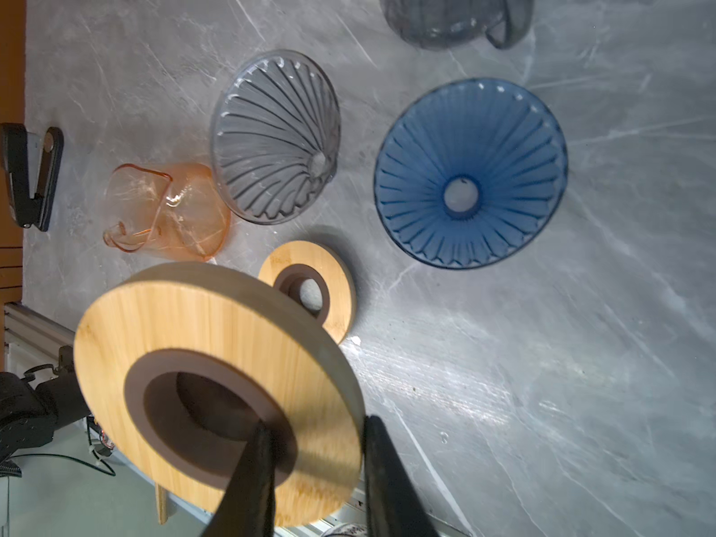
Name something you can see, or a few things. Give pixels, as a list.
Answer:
- round bamboo ring [187,334]

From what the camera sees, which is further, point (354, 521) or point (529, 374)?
point (354, 521)

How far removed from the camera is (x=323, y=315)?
0.260 m

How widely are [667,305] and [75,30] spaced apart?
72.1cm

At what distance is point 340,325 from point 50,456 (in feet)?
2.071

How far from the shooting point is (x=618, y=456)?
0.225 m

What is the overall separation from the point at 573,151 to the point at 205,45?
367 mm

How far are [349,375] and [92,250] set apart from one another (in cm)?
51.2

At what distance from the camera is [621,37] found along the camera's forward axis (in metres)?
0.207

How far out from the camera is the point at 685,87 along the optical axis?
20.0cm

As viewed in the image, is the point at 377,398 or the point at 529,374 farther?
the point at 377,398

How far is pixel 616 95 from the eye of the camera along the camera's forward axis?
0.210 meters

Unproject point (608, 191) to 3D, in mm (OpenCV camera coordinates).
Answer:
(163, -48, 215)

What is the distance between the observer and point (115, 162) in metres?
0.379

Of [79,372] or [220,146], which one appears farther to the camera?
[220,146]

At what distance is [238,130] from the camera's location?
227 millimetres

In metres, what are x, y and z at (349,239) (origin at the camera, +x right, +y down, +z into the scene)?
(-0.010, -0.025, 0.276)

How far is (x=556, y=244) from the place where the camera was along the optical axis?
227 mm
